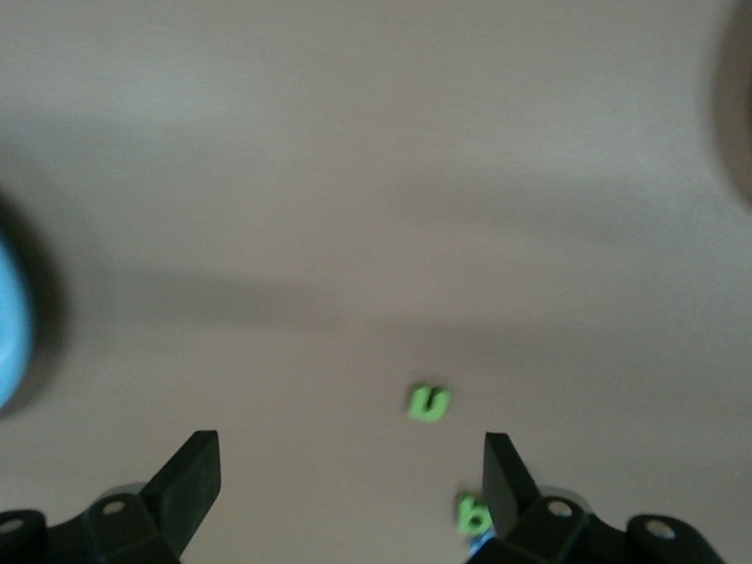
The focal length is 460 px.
**Question:** What is the fingertip distance to the blue plate @ x=17, y=316 in cm? A rough figure will do. Just the number.
**Answer:** 24

